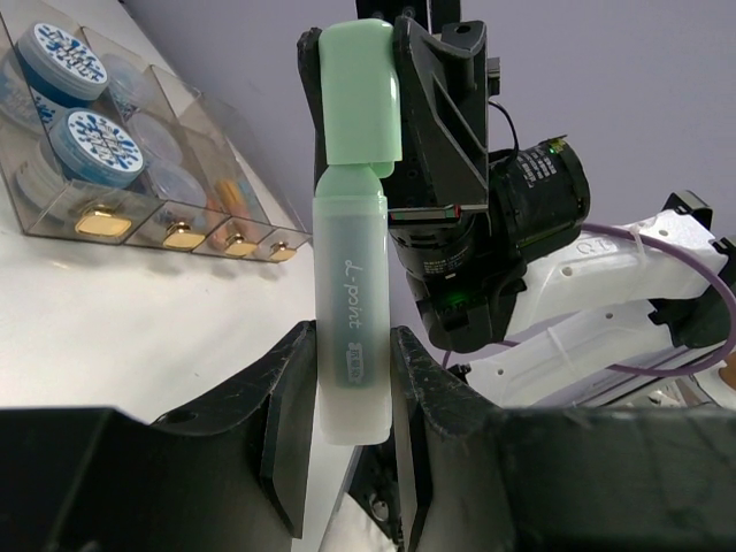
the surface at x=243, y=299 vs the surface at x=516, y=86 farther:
the surface at x=516, y=86
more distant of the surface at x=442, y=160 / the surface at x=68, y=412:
the surface at x=442, y=160
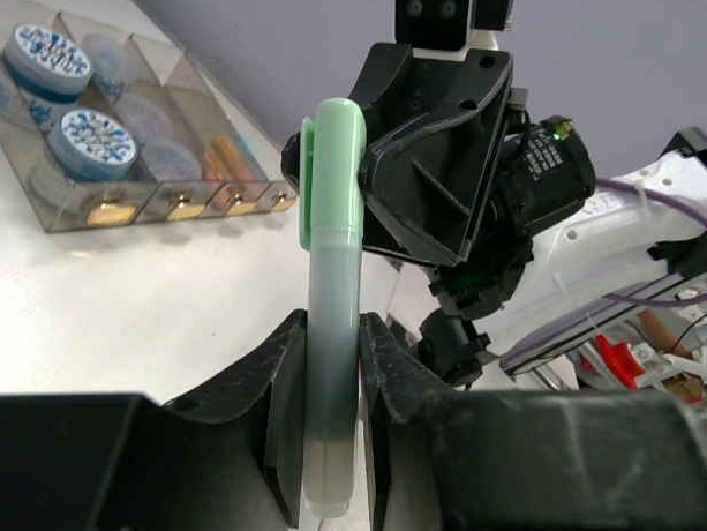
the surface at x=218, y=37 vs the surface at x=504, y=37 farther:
the surface at x=218, y=37
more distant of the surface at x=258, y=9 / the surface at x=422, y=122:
the surface at x=258, y=9
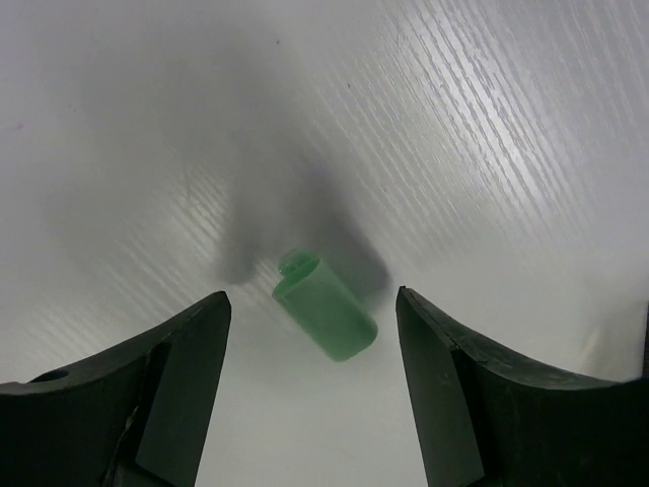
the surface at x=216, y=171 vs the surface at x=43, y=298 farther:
the surface at x=43, y=298
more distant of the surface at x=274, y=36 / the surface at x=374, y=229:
the surface at x=374, y=229
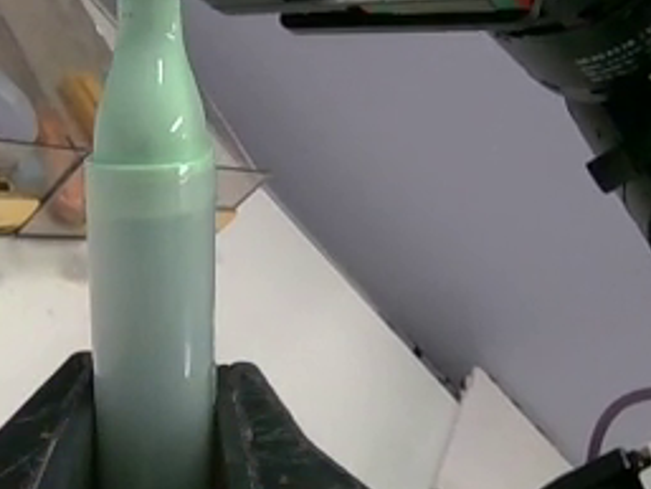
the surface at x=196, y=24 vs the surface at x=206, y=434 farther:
the surface at x=196, y=24
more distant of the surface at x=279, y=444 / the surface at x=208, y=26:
the surface at x=208, y=26
